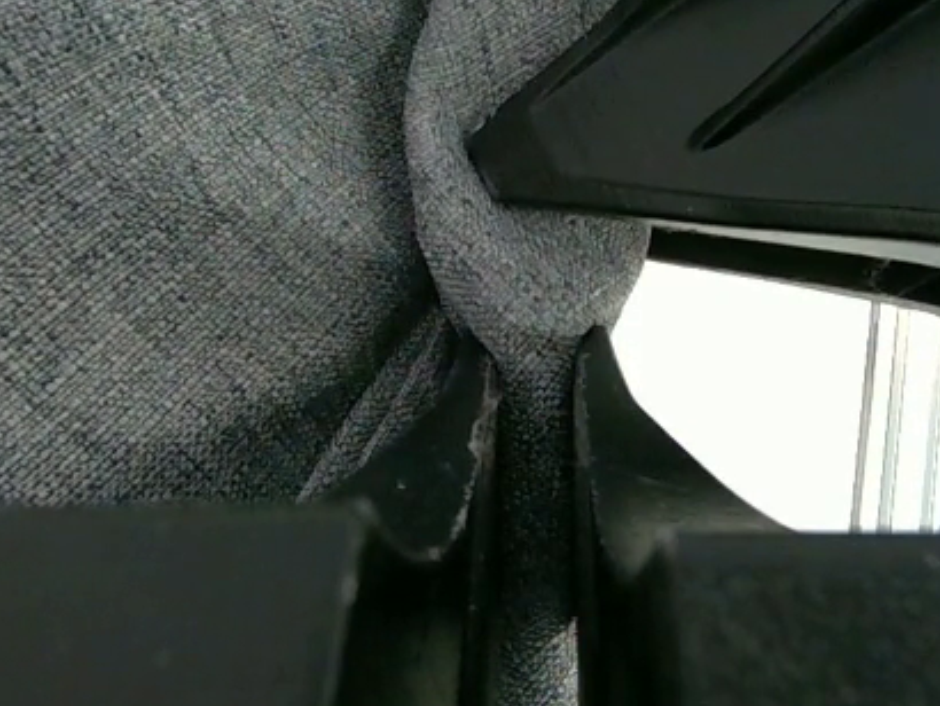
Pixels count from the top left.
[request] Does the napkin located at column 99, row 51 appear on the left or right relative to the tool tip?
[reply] left
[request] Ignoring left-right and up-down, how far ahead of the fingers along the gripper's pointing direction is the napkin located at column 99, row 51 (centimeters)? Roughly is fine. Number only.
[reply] 1
